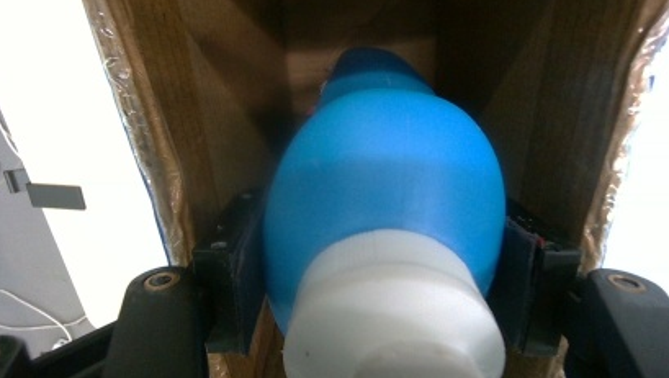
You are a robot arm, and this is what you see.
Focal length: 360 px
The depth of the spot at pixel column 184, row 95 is 9 centimeters.
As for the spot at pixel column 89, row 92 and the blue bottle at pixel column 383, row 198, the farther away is the spot at pixel column 89, row 92.
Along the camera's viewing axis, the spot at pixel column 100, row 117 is 27 centimeters out.
